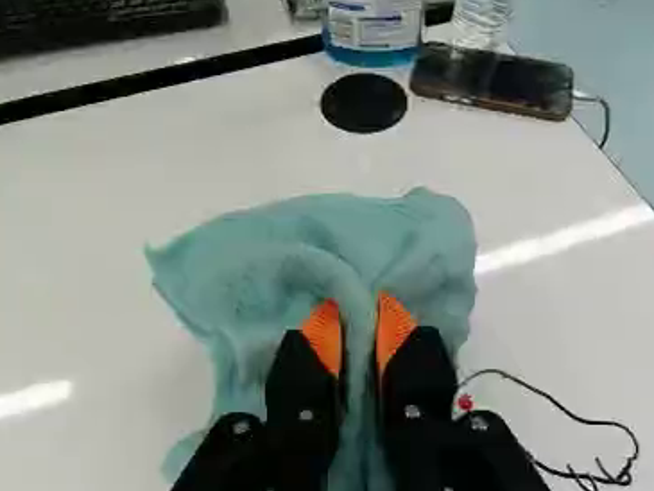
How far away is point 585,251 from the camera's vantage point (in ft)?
1.112

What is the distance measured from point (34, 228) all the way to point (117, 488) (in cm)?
23.2

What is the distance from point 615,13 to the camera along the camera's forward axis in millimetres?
1714

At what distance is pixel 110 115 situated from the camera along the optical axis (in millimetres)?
452

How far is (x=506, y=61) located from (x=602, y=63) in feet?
4.931

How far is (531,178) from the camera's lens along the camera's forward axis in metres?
0.381

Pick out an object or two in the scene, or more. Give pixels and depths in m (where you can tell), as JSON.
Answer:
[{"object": "phone", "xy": [495, 85], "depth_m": 0.430}, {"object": "green towel", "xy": [323, 266]}, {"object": "thin black cord", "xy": [581, 420]}]

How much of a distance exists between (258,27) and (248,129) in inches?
6.53

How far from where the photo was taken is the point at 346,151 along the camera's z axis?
0.411 meters

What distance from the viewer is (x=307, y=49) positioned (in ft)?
1.656

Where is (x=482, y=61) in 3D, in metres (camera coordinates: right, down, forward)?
(0.168, -0.198, 0.448)

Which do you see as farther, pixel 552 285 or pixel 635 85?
pixel 635 85

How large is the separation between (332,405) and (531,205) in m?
0.308

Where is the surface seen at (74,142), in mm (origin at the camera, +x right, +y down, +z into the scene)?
(-248, -102, 435)

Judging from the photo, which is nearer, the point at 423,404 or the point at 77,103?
the point at 423,404

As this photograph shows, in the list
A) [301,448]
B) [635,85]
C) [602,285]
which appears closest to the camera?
[301,448]

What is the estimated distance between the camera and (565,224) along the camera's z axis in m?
0.353

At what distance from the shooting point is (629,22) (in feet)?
5.531
